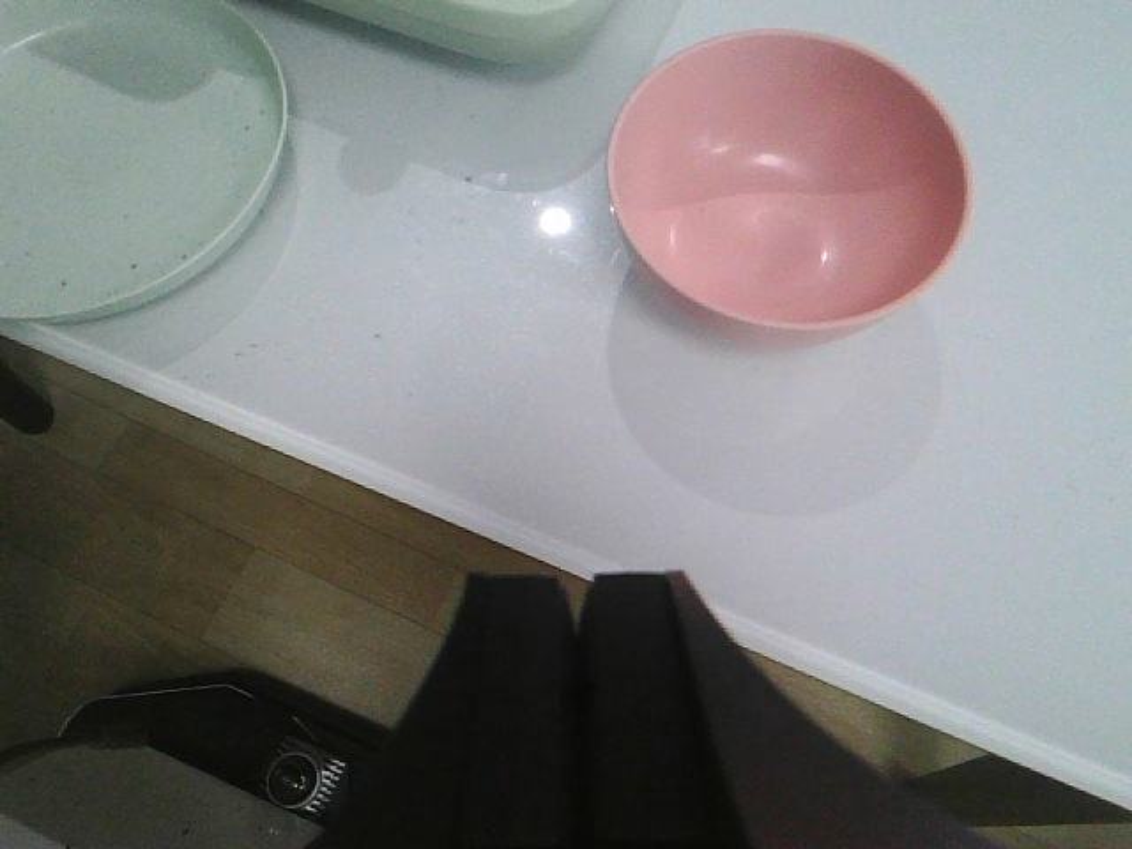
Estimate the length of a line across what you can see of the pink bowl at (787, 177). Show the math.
Actual size ~ 13.3 cm
Opposite edges: (610, 144), (964, 215)
Size in the image = sqrt((964 - 610)**2 + (215 - 144)**2) = 361 px
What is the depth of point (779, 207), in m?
0.380
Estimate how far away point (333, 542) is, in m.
1.165
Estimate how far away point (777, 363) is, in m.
0.363
